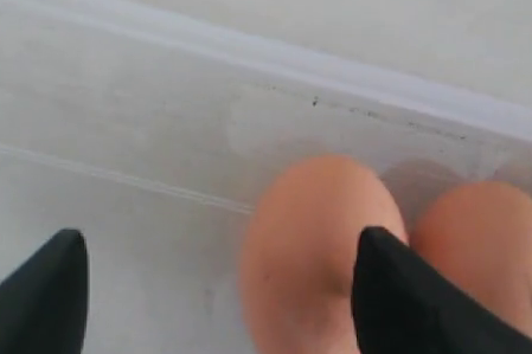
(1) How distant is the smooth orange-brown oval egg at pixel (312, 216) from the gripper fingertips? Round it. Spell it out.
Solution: three centimetres
